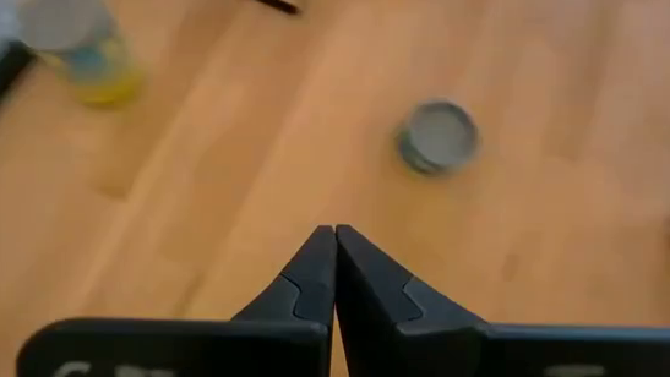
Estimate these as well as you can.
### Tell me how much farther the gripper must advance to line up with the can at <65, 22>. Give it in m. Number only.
0.205

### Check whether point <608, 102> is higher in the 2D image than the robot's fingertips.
Yes

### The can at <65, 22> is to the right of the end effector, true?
No

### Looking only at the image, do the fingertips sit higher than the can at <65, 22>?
No

